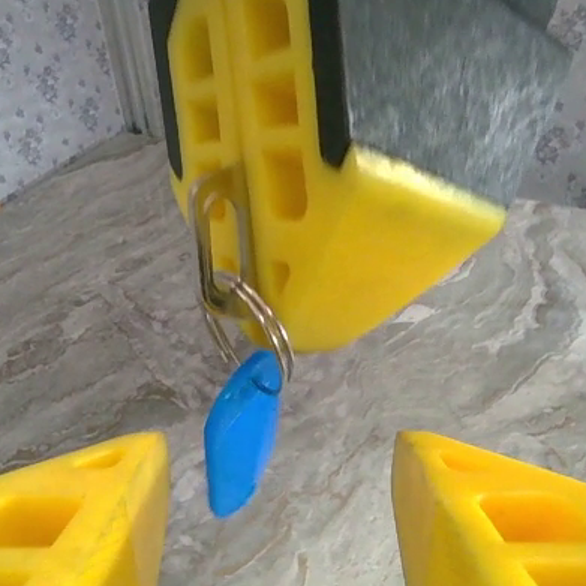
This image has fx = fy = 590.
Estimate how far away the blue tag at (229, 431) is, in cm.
11.0
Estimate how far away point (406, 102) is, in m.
0.078
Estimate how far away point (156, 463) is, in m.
0.086
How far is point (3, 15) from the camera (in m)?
0.701
